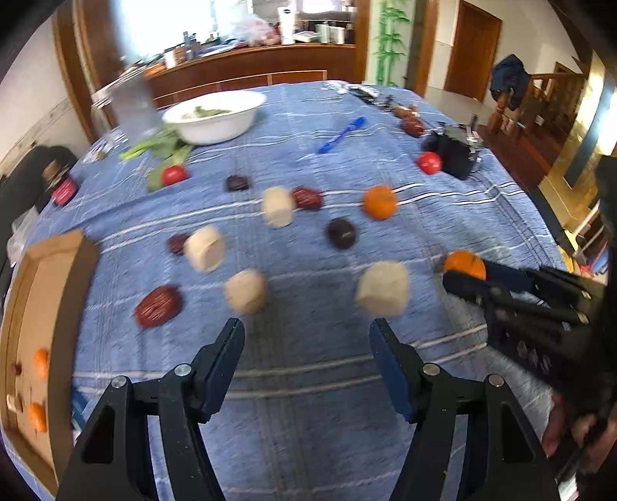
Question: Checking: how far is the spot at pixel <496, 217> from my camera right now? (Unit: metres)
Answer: 0.215 m.

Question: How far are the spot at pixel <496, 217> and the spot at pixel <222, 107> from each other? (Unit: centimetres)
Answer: 42.9 cm.

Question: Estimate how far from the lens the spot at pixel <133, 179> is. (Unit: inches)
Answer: 10.4 in.

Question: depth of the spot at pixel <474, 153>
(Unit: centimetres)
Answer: 21.0 cm.

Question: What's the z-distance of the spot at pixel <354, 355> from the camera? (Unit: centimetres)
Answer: 14.7 cm.

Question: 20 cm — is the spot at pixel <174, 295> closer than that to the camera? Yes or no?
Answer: Yes.

